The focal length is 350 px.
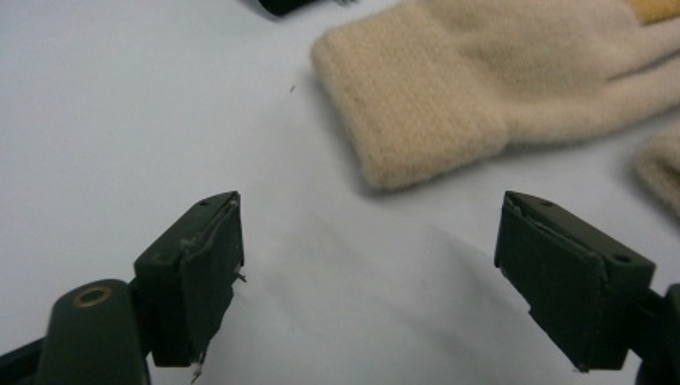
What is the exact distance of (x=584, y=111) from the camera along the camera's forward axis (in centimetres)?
12.7

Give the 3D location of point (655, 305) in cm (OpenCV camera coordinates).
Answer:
(5.4, 1.9, 5.9)

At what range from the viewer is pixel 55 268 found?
0.115m

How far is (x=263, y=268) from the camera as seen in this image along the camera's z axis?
0.377 feet

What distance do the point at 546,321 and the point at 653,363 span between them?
1.8cm

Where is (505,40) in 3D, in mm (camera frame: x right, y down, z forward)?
(62, -57, 130)

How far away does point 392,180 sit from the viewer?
11.7 cm

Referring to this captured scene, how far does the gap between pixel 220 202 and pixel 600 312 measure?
8.2cm

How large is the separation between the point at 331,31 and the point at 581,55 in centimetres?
9.6

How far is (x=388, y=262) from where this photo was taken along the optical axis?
115 mm

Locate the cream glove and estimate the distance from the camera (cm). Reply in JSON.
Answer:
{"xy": [433, 105], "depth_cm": 12.2}

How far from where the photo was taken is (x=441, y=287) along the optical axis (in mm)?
111

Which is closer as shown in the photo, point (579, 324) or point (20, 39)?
point (579, 324)

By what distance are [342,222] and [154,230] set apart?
6.6 cm

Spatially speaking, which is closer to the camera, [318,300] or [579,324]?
[579,324]

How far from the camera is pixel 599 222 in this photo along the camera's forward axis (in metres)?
0.121

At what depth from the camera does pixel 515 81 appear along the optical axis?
0.129 m

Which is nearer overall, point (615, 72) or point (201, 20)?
point (615, 72)
